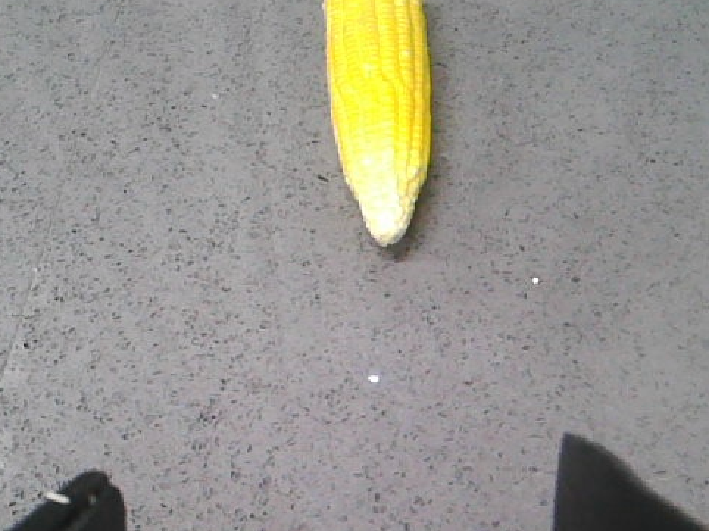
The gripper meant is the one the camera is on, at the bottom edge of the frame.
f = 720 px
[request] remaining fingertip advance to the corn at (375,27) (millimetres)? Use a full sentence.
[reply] Only counting the approach direction, the corn is forward of the fingertip plane by 271 mm.
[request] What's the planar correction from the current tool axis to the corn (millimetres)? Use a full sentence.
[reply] To point right at the corn, I need to shift 16 mm to the right and 80 mm up.
